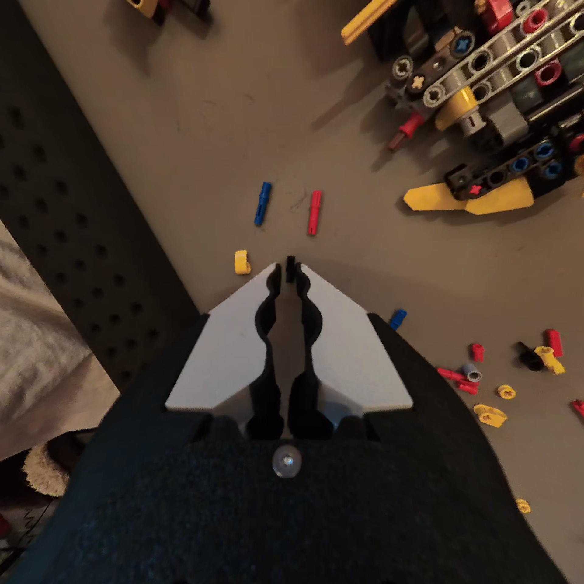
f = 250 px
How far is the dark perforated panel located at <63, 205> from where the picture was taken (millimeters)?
It's about 156 millimeters away.
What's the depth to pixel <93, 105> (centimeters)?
Roughly 15.2 centimeters.
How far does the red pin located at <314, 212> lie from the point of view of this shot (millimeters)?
Depth: 138 millimeters.
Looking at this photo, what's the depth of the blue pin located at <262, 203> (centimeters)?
Maybe 14.2 centimeters.
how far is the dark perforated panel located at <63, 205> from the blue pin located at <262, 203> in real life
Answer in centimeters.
Around 12.9 centimeters, point to point.
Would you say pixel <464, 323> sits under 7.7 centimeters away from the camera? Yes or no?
No.
